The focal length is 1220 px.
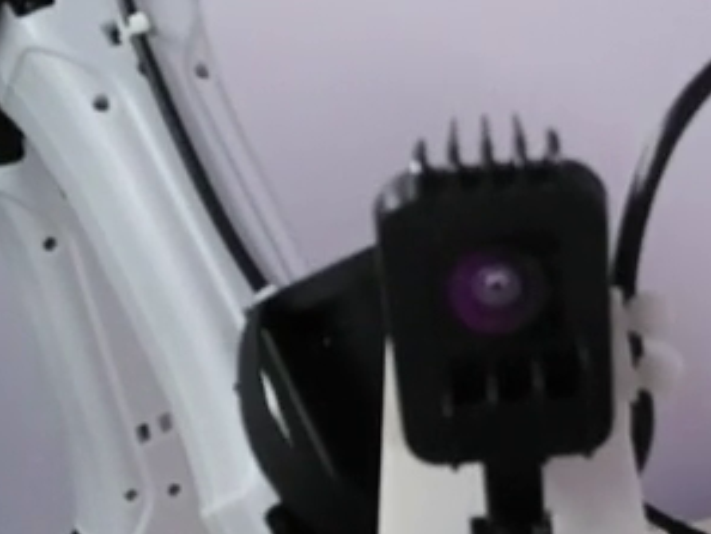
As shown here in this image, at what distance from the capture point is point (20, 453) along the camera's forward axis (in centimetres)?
79.3

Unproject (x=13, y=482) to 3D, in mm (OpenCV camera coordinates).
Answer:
(-229, 141, 799)

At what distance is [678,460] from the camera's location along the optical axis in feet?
2.441

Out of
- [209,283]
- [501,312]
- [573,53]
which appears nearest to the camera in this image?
[501,312]

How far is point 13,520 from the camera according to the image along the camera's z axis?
2.650 feet

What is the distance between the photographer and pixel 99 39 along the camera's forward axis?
0.359 m

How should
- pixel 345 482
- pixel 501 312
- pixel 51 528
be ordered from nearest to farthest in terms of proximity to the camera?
pixel 501 312
pixel 345 482
pixel 51 528

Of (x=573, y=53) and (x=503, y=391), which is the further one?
(x=573, y=53)

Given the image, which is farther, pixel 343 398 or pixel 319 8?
pixel 319 8

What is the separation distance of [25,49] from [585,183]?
0.227m

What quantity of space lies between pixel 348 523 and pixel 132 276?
11.7cm

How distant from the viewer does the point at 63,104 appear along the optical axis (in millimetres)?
358

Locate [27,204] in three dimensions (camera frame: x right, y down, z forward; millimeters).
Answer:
(-117, -23, 436)

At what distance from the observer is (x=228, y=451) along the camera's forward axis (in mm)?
345

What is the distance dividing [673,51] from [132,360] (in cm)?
37.2

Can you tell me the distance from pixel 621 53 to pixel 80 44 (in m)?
0.401

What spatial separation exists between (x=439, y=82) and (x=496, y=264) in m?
0.524

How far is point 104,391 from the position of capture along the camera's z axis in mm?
467

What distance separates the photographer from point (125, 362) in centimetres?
46.8

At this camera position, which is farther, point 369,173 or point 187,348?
point 369,173

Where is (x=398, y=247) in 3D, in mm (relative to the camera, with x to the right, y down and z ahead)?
(6, -3, 183)

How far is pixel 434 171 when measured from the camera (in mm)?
182

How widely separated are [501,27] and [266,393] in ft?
1.447
